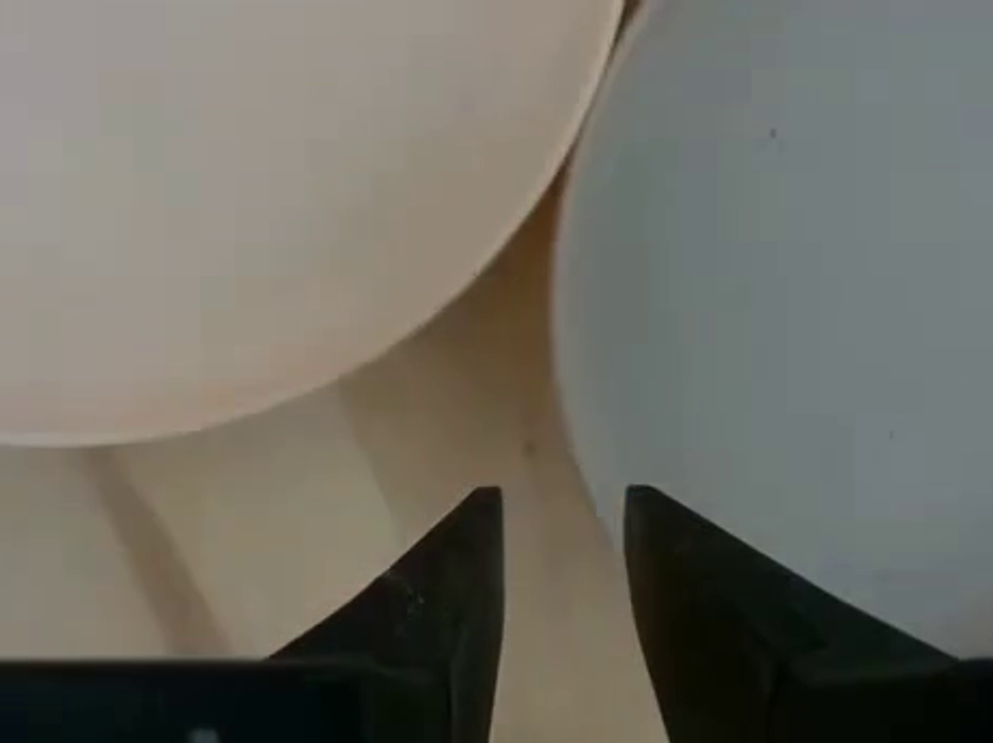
planar fingertip move to the grey plate at pixel (899, 302) - right 8.1 cm and up 1.8 cm
left or right from the gripper to the cream plate at pixel (145, 194) - left
gripper-frame up/down to the cream plate at pixel (145, 194) - up 4.5 cm
the cream plate at pixel (145, 194) ahead of fingertips along the tool axis - 3.6 cm
tool tip to the grey plate at pixel (899, 302) along axis - 6.3 cm
